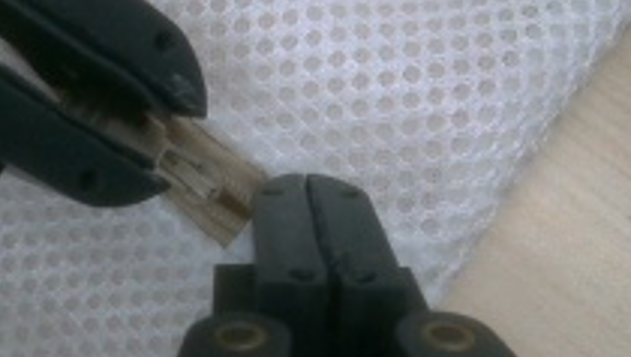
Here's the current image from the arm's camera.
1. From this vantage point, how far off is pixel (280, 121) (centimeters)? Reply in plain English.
Along the camera's viewing axis, pixel (280, 121) is 11.4 centimetres out.
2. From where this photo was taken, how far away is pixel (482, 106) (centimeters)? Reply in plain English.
Pixel (482, 106) appears at a camera distance of 11.4 centimetres.
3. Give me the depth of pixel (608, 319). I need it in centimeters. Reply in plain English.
The camera sees pixel (608, 319) at a depth of 11.4 centimetres.
